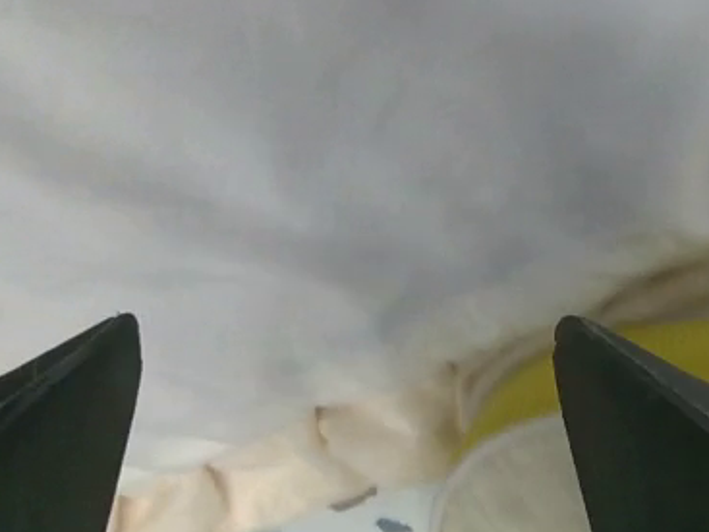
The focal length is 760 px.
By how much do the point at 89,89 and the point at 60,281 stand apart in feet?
0.217

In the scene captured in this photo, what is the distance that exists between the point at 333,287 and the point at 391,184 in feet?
0.121

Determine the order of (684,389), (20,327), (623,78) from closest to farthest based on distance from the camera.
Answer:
(684,389)
(623,78)
(20,327)

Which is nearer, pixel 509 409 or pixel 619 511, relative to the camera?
pixel 619 511

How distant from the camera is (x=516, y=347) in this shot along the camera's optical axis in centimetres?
20.9

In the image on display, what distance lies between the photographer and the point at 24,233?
0.743ft

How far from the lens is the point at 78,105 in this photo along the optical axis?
0.655 ft

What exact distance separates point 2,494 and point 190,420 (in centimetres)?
16.3

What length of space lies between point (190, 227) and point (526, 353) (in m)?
0.099

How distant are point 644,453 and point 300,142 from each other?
0.117 meters

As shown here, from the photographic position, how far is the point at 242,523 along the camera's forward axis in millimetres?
276

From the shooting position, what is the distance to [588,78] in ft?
0.579

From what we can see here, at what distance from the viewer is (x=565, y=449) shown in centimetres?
16.6

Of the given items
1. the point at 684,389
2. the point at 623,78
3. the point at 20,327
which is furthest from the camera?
the point at 20,327

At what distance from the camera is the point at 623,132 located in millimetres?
182

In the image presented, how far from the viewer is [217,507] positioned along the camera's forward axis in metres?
0.275

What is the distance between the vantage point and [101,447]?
0.127 metres

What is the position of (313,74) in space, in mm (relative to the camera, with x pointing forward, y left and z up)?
(183, 10, 47)

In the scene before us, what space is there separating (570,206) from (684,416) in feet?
0.348

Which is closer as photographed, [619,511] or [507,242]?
[619,511]

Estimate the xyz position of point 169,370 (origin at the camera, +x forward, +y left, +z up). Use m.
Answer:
(0.244, 0.059, -0.033)

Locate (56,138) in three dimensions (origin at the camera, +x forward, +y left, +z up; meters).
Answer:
(0.205, 0.081, 0.035)

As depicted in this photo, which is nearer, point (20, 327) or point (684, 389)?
point (684, 389)
